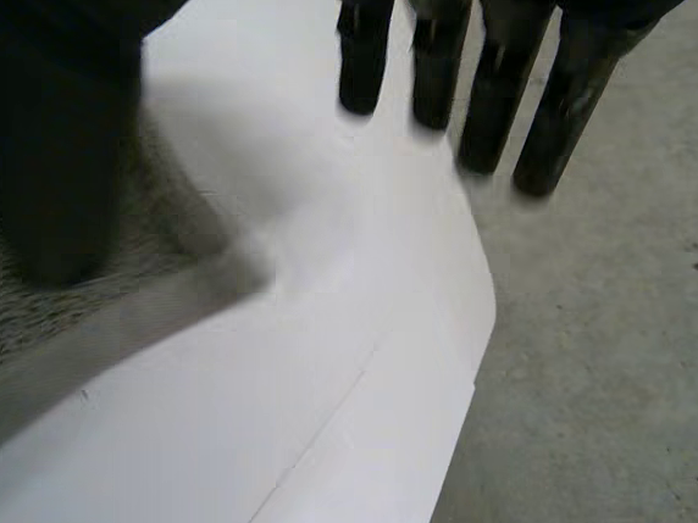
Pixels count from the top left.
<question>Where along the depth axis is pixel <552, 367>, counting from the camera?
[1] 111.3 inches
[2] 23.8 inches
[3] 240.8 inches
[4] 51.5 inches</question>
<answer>[2]</answer>
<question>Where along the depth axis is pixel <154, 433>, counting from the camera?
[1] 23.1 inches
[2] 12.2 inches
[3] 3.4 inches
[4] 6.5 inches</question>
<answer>[4]</answer>
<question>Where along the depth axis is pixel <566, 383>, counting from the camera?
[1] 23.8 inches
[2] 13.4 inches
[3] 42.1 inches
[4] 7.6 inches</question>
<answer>[1]</answer>
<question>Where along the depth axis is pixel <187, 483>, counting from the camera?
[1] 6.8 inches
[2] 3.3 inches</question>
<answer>[1]</answer>
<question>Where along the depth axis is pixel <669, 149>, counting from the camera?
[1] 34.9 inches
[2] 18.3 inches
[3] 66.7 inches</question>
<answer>[2]</answer>
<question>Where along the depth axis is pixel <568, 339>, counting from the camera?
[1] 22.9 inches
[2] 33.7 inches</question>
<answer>[1]</answer>
